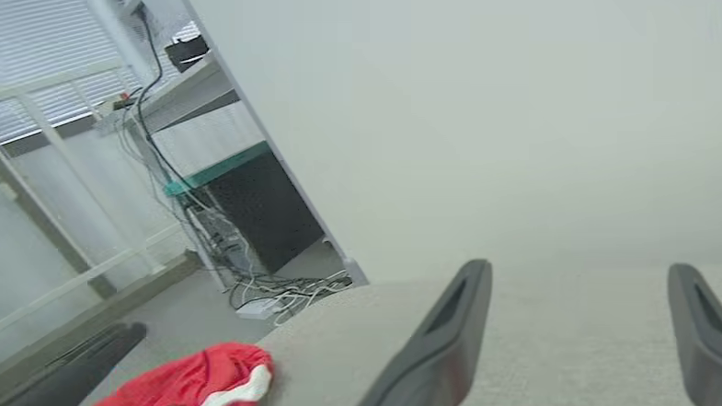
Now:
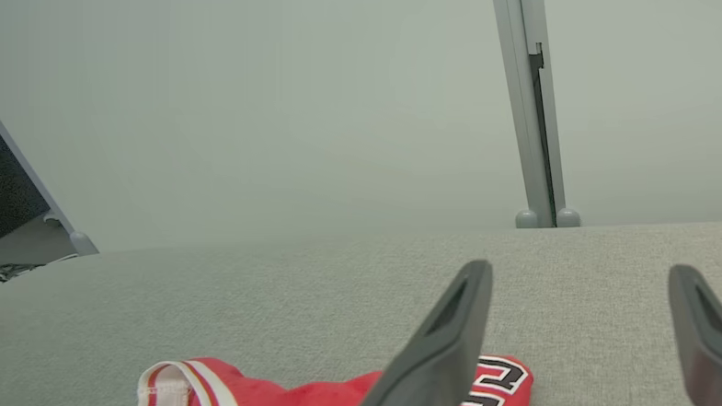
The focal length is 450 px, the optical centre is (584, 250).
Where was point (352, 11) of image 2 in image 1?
[573, 31]
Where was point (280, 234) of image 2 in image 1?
[506, 254]
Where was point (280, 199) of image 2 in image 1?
[505, 222]
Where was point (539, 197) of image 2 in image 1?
out of view
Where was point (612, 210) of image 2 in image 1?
out of view
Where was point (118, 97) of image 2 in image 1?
[377, 140]
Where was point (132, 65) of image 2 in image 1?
[387, 112]
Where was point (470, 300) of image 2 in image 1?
on the gripper
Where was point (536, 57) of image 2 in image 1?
out of view
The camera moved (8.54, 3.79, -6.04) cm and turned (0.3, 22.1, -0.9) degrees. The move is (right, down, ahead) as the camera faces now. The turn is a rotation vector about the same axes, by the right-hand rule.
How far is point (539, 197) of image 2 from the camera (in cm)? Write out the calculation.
In image 1: out of view, so can't triangulate
Depth ≈ 74.3 cm
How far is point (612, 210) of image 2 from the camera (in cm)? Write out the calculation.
In image 1: out of view, so can't triangulate
Depth ≈ 73.9 cm
